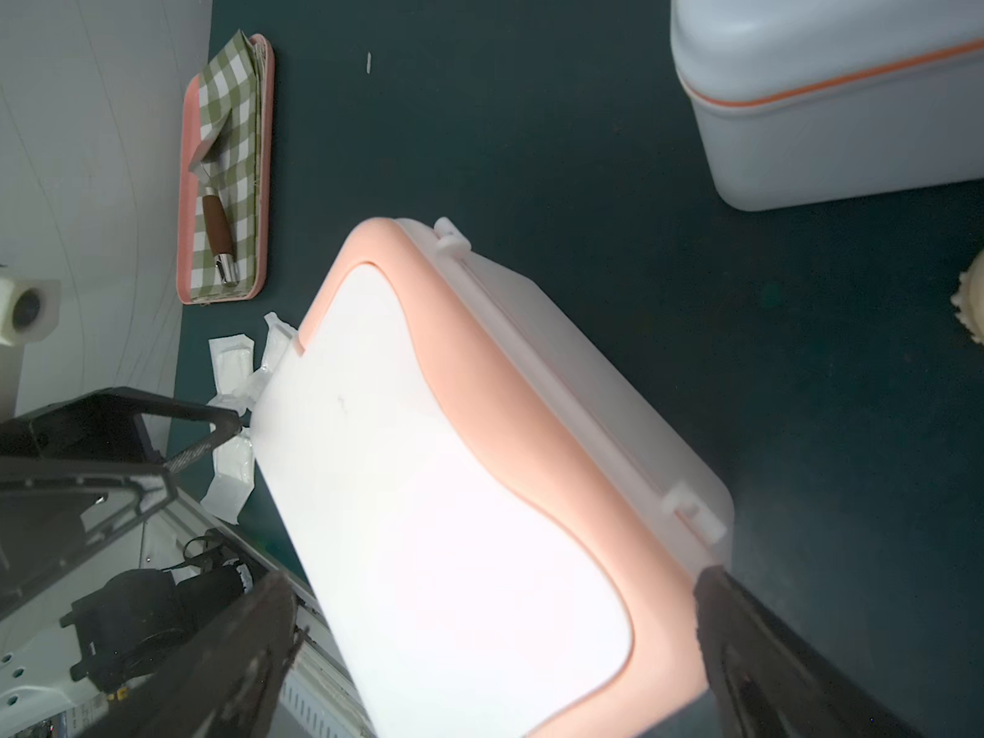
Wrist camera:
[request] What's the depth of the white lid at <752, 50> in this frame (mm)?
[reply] About 114 mm from the camera.
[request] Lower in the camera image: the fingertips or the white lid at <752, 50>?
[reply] In the camera image, the fingertips appear lower than the white lid at <752, 50>.
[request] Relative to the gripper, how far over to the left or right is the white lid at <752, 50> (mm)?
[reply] 73 mm to the right, more or less.
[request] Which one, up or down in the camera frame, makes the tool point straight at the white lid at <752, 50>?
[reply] Shift up, then it points at the white lid at <752, 50>.
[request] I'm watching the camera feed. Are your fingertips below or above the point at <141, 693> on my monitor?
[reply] In the image, the fingertips are above the point at <141, 693>.
